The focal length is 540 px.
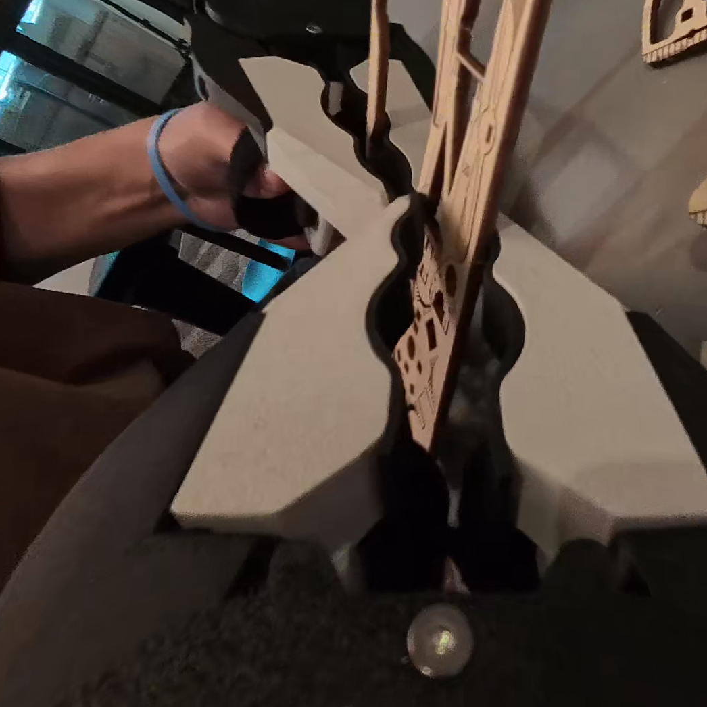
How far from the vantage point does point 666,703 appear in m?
0.047

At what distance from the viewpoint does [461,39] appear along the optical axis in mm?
103

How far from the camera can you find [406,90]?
19.1 centimetres

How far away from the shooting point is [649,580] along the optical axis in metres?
0.058

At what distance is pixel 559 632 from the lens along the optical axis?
5.2cm

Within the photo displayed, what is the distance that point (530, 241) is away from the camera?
10.7cm

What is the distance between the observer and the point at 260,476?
0.246 ft

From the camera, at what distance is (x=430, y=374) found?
0.146 metres

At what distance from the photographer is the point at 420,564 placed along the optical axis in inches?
6.60
